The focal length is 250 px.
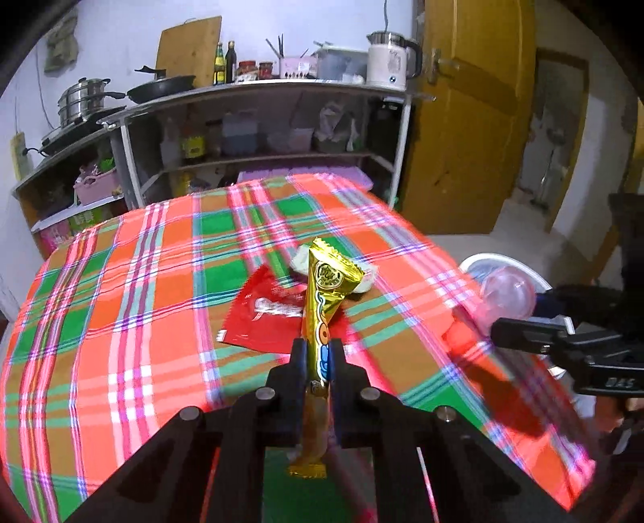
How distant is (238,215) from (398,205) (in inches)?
39.41

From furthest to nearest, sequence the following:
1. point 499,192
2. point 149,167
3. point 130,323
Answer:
1. point 499,192
2. point 149,167
3. point 130,323

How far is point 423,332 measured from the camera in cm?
18.5

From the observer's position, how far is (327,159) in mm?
1084

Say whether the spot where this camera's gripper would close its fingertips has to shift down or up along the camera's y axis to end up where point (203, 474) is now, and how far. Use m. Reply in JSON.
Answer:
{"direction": "down", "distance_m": 0.024}

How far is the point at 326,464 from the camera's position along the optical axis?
11.4 centimetres

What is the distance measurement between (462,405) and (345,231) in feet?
0.730

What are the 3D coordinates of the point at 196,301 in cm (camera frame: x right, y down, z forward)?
(-10.8, 1.7, 19.8)

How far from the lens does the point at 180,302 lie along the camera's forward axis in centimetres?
19.4

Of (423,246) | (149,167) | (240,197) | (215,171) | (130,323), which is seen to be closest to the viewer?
(130,323)

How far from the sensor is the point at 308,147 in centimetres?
100.9

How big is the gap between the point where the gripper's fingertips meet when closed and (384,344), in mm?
70

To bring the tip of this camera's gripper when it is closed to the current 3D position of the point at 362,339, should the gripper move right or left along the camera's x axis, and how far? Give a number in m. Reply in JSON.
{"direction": "right", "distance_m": 0.033}

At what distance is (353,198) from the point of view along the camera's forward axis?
0.361 meters

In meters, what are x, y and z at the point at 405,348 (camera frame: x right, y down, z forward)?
(0.065, 0.051, 0.175)

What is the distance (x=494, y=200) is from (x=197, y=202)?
5.222 ft

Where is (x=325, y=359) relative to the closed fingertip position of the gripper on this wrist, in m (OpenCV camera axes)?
(0.003, 0.001, -0.020)

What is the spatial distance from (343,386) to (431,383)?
10.5 cm

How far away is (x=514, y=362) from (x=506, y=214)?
2308 millimetres

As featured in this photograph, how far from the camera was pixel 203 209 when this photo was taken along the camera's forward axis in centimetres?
31.2

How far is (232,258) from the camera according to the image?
246 millimetres

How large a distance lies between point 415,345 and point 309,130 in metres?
1.070

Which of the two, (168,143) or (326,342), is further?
(168,143)

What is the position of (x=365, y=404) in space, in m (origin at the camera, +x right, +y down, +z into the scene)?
(0.015, 0.041, 0.074)

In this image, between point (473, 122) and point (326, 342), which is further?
point (473, 122)

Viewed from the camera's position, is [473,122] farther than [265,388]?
Yes

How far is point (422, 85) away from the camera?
2.361 ft
